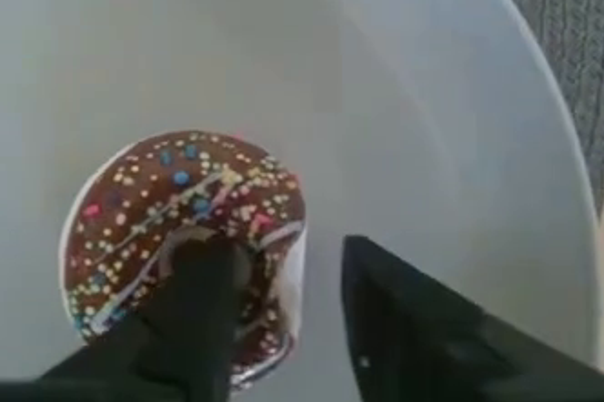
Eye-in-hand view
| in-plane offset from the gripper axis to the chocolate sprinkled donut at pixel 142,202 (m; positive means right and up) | (-0.024, 0.017) |
